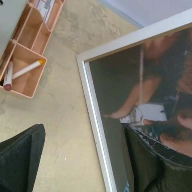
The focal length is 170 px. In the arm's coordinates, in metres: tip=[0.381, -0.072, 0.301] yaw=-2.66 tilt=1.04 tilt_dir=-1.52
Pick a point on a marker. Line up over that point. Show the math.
Marker: at (21, 71)
Spot straight below the gripper: (13, 116)
Error right in the picture ≈ 0.003 m
Error up in the picture ≈ 0.091 m
Picture right, in the arm's axes = (cos(yaw), sin(yaw)) = (cos(-2.66), sin(-2.66)) = (-0.886, -0.463)
Picture up, in the arm's axes = (-sin(yaw), cos(yaw)) = (0.463, -0.886)
Move = error right × picture right + error up × picture up = 0.003 × (-0.886, -0.463) + 0.091 × (0.463, -0.886) = (0.039, -0.082) m
New position = tip + move = (0.381, -0.072) + (0.039, -0.082) = (0.420, -0.154) m
Length of the move = √(0.039² + (-0.082)²) = 0.091 m
Lined up already (within 0.02 m)? 0.091 ≥ 0.02, so no
